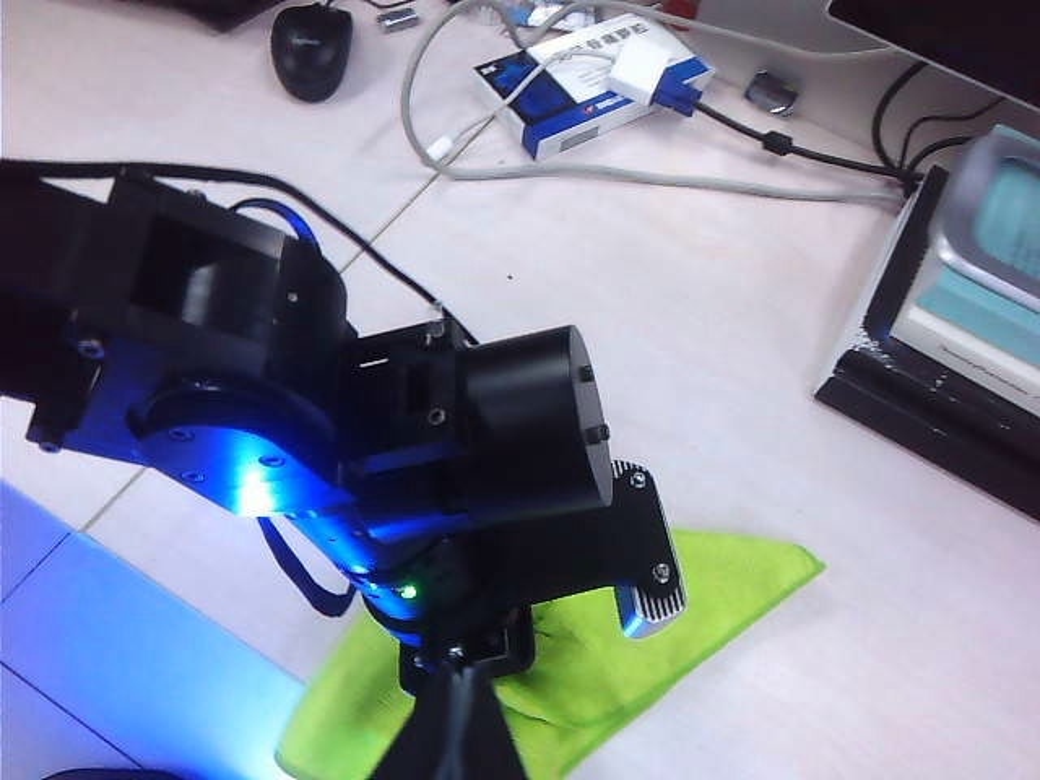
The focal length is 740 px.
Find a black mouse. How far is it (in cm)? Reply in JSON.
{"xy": [309, 33], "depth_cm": 58.9}
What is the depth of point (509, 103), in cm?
59.1
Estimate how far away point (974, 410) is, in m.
0.462
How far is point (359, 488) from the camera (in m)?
0.225
